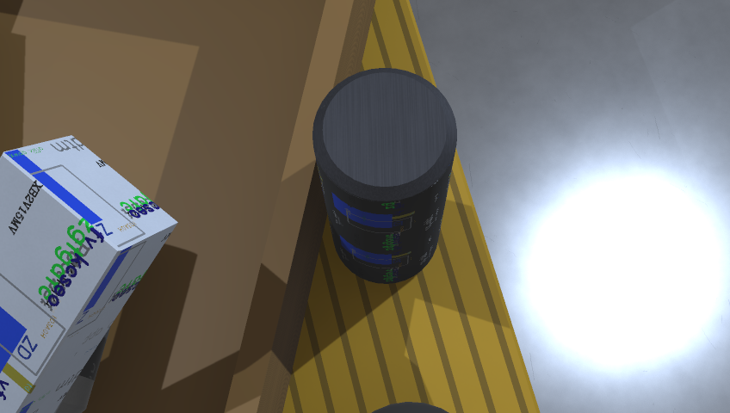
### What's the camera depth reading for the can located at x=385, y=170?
31.2cm

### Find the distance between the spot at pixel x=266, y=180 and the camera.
45.2cm

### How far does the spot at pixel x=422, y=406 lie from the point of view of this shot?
37.1cm

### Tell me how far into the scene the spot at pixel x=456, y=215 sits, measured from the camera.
44.6cm

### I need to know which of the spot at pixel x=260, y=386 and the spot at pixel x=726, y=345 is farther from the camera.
the spot at pixel x=726, y=345

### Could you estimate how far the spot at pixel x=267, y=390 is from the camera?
36.0cm

